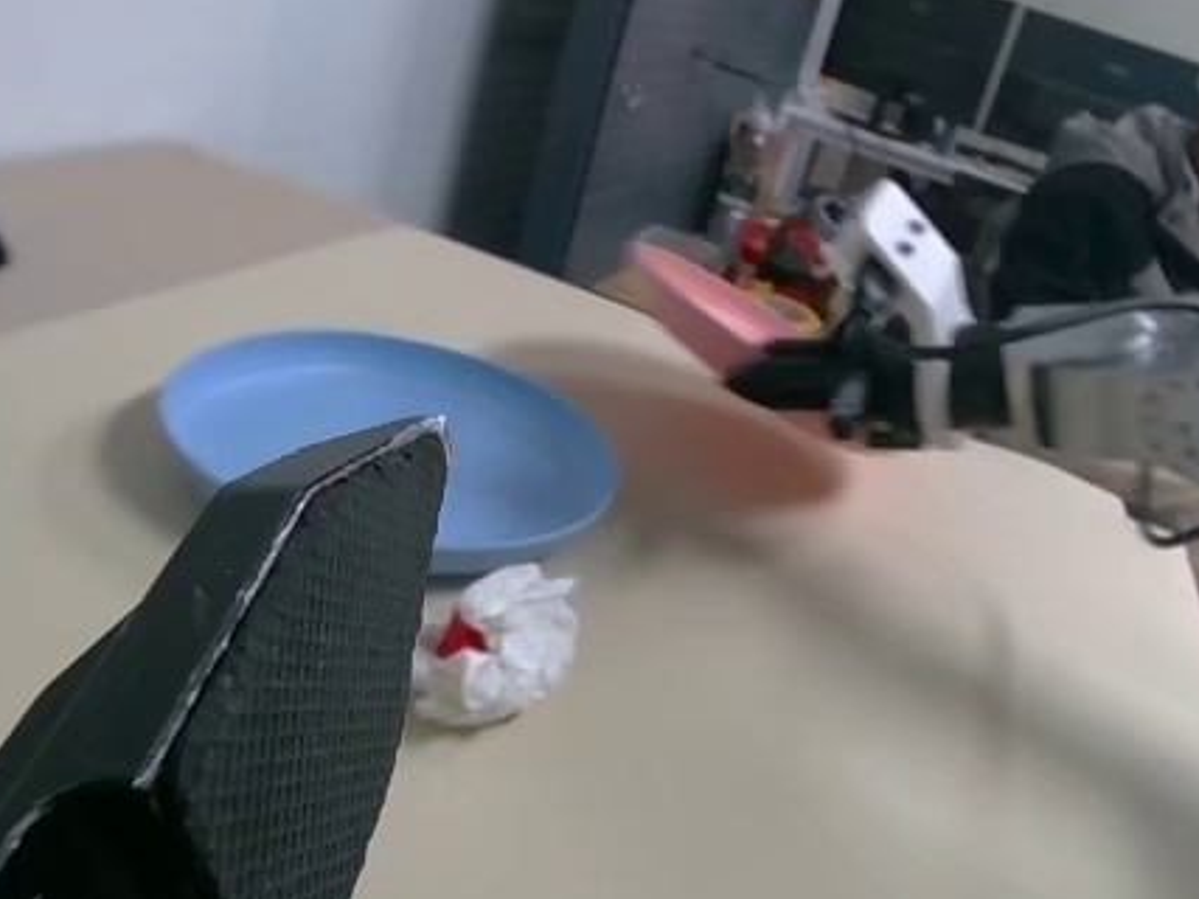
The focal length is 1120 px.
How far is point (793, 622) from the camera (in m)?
0.480
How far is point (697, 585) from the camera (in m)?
0.485
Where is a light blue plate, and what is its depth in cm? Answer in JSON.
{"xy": [534, 467], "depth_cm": 52.3}
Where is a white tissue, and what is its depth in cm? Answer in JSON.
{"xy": [520, 608], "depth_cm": 37.0}
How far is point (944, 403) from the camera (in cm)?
48.2
